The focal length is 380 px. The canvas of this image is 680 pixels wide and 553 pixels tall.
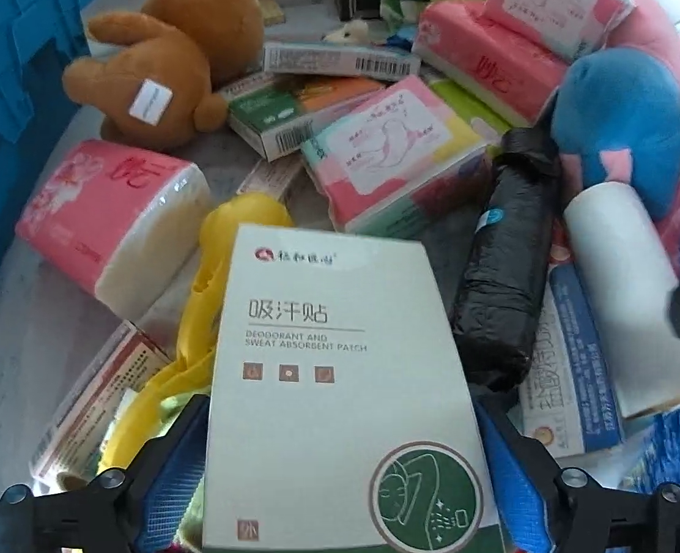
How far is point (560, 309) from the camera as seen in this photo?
145mm

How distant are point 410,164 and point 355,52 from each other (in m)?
0.11

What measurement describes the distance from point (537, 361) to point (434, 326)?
2.07 inches

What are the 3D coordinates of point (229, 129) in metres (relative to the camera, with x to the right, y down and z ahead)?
(-0.084, -0.112, 0.265)

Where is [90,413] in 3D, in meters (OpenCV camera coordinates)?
(-0.120, 0.063, 0.143)

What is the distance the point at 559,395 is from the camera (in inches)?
4.75

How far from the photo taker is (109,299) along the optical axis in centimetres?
16.3

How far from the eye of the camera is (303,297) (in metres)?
0.12

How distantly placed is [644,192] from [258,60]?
306 millimetres

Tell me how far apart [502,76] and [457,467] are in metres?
0.23

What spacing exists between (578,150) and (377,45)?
0.598 feet

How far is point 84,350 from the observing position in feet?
0.60

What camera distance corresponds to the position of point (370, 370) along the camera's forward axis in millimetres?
103

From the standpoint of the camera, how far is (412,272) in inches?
5.46

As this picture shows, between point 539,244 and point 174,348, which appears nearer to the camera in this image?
point 539,244

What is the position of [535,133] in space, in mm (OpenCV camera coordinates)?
(113, -85, 188)

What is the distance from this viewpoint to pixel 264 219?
0.17m

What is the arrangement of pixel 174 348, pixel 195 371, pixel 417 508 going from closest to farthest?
pixel 417 508, pixel 195 371, pixel 174 348

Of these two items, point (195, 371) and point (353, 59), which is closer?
point (195, 371)

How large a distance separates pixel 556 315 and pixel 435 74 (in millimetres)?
199

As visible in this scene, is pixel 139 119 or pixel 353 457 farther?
pixel 139 119

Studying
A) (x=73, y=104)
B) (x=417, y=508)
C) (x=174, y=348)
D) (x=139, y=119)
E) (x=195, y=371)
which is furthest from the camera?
(x=73, y=104)

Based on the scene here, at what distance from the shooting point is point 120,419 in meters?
0.13
